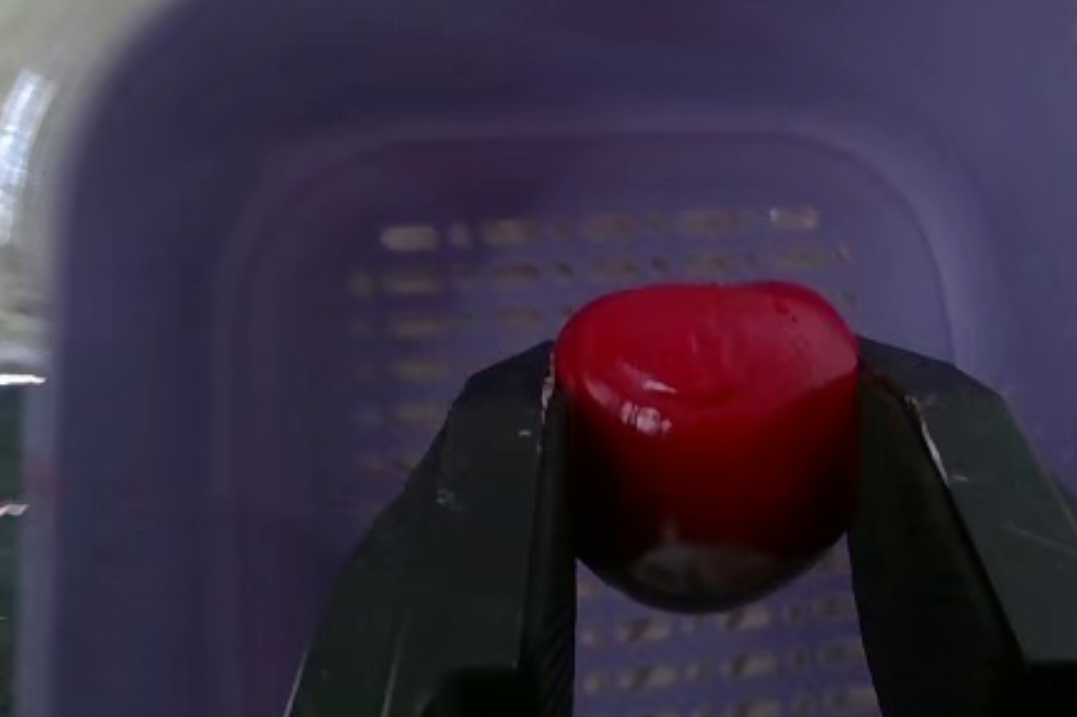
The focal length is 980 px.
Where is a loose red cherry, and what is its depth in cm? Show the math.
Position in the image: (705, 435)
Endpoints: (703, 287), (713, 611)
Size in the image = √((713 − 703)² + (611 − 287)²) = 324 px
Real size ≈ 2.8 cm
Distance from the camera = focal length × real size ÷ size in the image = 980 × 2.8 ÷ 324 = 8.5 cm
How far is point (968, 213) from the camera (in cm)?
18.6
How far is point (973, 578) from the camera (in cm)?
6.1
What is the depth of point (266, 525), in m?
0.16
